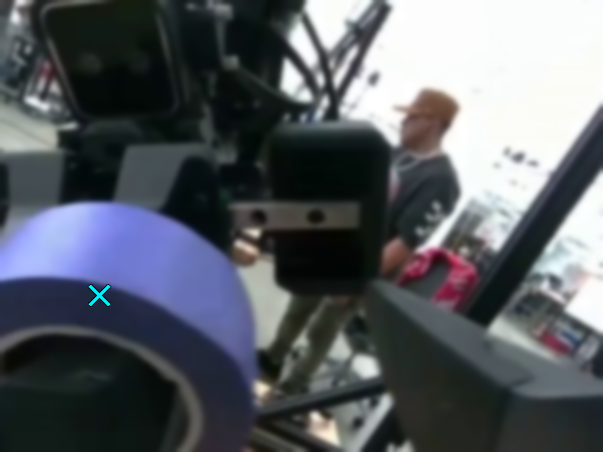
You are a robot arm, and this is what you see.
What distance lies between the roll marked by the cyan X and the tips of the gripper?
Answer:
5.6 cm
